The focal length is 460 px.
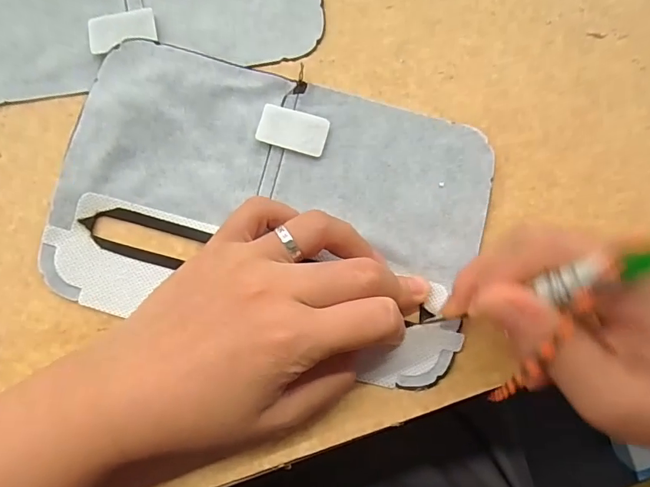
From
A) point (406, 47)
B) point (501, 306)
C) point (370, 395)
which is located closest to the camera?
point (501, 306)

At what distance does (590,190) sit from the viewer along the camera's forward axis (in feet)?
0.744

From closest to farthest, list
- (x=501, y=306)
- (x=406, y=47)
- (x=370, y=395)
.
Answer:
(x=501, y=306) → (x=370, y=395) → (x=406, y=47)

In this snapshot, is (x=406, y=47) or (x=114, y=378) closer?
(x=114, y=378)

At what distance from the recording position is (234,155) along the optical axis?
0.223 meters

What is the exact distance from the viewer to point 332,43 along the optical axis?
232 mm

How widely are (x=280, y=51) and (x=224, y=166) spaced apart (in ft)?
0.213

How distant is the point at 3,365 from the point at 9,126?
0.112 m

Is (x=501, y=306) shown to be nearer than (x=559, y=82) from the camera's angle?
Yes

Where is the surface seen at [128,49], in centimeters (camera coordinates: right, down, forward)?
(-9.4, -9.3, 22.1)

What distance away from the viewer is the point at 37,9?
0.225m

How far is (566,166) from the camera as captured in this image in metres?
0.228

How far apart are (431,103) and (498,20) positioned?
58mm

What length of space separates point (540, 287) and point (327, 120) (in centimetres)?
12.2

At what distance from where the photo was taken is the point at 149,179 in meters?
0.218

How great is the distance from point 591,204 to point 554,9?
0.340 ft

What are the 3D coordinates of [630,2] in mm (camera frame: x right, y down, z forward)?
(158, -125, 240)

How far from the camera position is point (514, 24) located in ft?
0.779

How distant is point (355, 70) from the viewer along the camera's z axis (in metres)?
0.231

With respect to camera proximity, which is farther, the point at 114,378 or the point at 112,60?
the point at 112,60

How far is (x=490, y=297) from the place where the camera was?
16.0 centimetres

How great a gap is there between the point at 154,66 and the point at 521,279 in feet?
0.621

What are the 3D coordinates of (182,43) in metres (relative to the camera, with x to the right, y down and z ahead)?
(-0.070, -0.098, 0.225)
